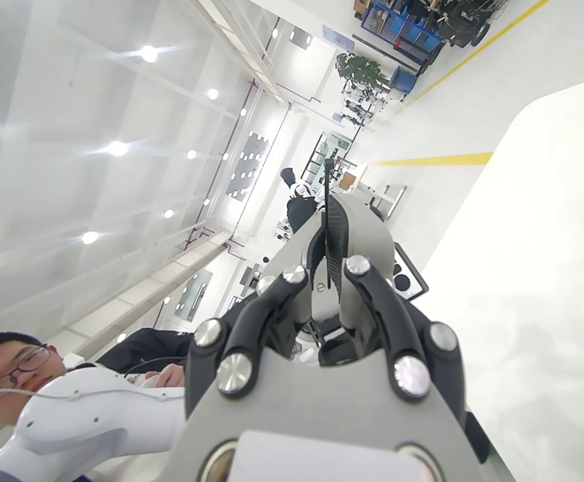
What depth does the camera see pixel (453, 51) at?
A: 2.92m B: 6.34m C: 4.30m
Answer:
A
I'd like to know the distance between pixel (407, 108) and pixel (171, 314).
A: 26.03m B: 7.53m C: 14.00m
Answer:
B
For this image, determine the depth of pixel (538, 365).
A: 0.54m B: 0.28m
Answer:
B
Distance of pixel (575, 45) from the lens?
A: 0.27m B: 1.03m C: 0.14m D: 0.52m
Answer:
B
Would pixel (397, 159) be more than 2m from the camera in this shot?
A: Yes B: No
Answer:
A
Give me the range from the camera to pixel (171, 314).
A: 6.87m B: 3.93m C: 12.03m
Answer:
A
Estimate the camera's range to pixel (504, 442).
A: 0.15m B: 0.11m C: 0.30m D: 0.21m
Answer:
C
